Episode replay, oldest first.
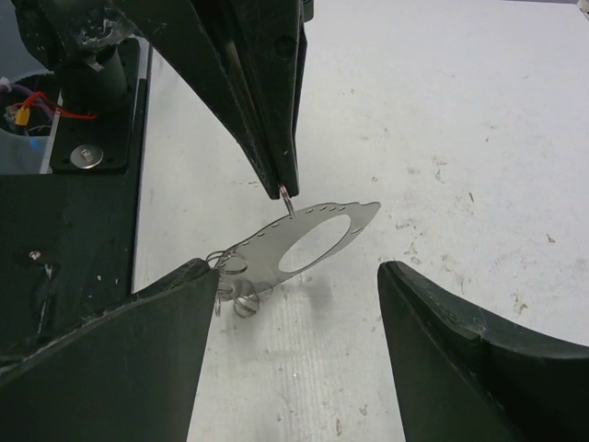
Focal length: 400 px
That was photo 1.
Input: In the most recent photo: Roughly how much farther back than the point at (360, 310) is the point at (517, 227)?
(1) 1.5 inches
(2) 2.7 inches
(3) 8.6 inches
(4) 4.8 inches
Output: 2
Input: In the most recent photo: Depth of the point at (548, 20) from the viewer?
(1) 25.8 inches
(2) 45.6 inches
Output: 1
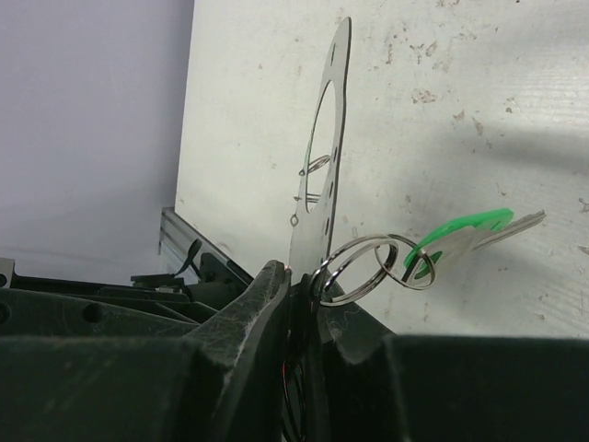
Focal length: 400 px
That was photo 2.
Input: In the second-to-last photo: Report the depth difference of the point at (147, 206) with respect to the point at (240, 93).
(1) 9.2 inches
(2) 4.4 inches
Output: 1
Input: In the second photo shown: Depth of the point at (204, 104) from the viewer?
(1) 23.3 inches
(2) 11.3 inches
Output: 1
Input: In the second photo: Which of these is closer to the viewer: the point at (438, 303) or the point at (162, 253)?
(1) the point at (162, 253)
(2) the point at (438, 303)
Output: 2
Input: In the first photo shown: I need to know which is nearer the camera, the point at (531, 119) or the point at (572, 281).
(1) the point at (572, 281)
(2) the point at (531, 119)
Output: 1
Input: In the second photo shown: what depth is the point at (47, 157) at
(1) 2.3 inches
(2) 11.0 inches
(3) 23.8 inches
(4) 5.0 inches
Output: 3
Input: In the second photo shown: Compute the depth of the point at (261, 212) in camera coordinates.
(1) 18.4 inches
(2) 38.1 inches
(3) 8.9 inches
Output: 1
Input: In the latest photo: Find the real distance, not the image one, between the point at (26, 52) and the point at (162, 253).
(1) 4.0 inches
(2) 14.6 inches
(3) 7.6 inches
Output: 2
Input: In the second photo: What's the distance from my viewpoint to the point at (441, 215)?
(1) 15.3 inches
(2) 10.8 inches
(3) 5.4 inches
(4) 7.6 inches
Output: 2
